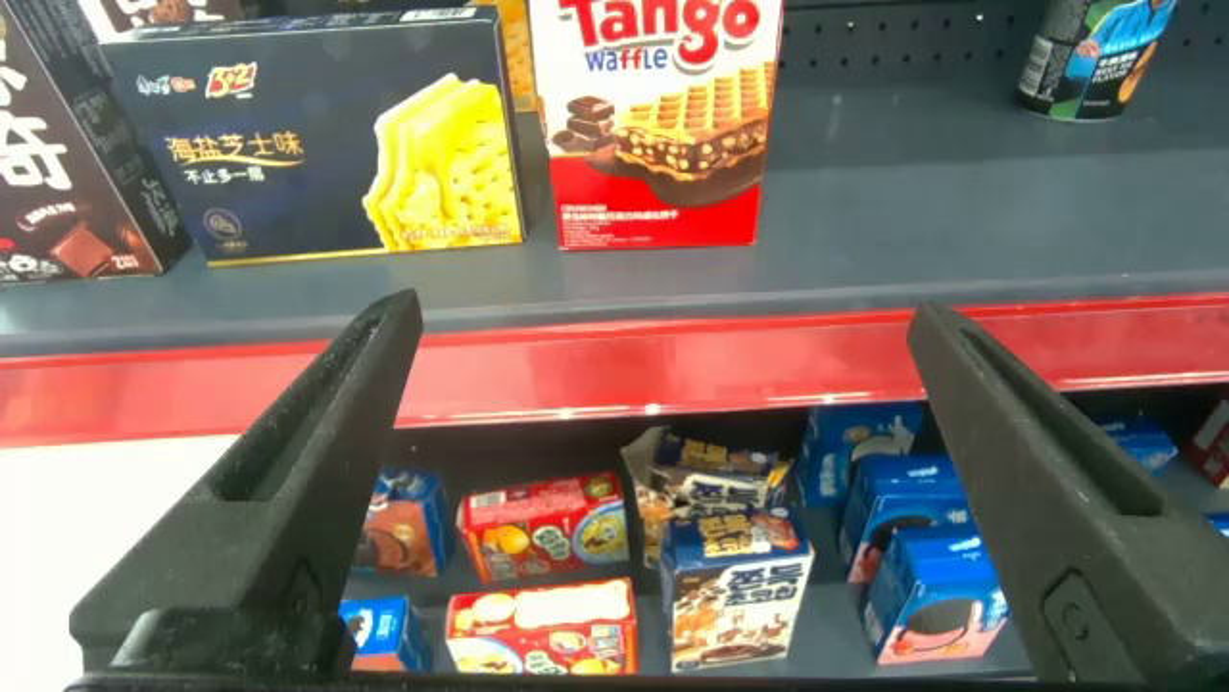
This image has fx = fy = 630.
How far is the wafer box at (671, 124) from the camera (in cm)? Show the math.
Real size: about 9.1 cm
Opposite edges: (544, 124), (771, 124)
Size in pixels = 771 - 544 = 227 px
Distance = focal length * real size / size in pixels = 630 * 9.1 / 227 = 25.3 cm
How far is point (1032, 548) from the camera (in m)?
0.09
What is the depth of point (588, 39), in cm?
23.3
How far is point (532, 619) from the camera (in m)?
0.46
